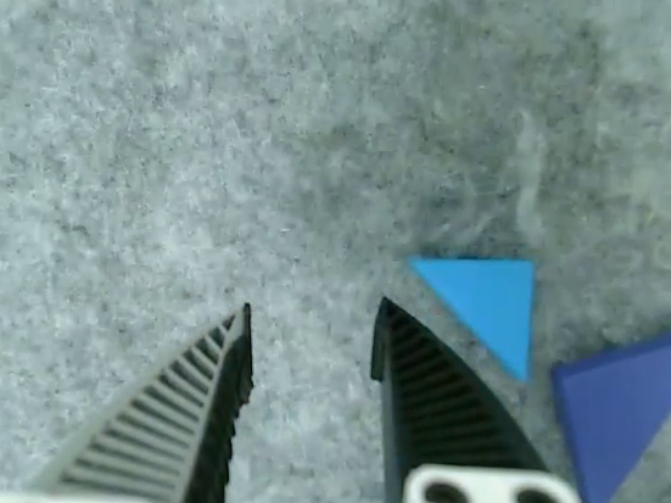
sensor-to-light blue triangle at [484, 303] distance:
0.149 meters
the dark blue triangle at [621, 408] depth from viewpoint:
0.155 meters
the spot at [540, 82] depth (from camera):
0.148 meters
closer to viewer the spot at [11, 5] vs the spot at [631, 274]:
the spot at [11, 5]
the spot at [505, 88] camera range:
0.148 meters
